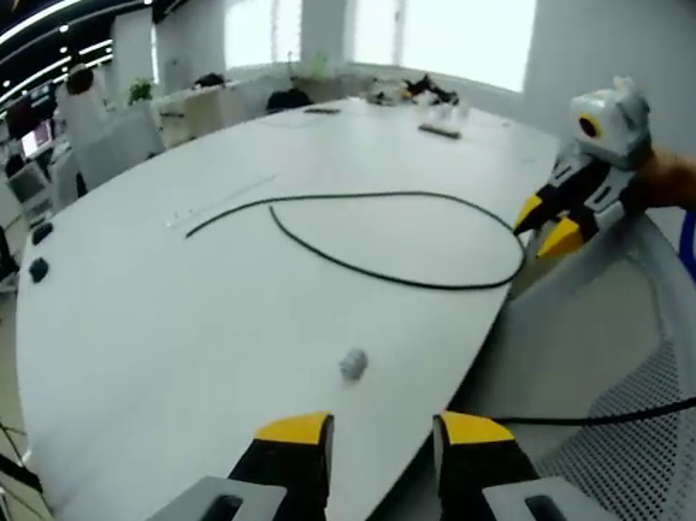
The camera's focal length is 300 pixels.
At what distance from the camera does the spot at (410, 34) appear? Roughly is fine. Say it as you would aloud.
seventy-five inches

I want to know how far the spot at (430, 91) is from the spot at (406, 296). Roughly is fine. Say it as you would aloud.
sixty-one inches

Give me the range from the camera to the spot at (406, 296). Roughly is fine. Say it as you would aloud.
sixteen inches

Please estimate how far the spot at (410, 34) lies from the spot at (196, 169). Roughly is fine. Say it as you would aloud.
eighty-five inches

If I'm looking through this camera, how far away is the spot at (430, 91)? Roughly is fine. Say it as you would aloud.
fifty-eight inches

What distance is the spot at (172, 244) from the camera at? Roughly is fine. Say it as you would aloud.
nineteen inches

Tell me the depth offset from the spot at (291, 399) to the spot at (196, 169). Roughly is fine. Say it as you would aloud.
nineteen inches

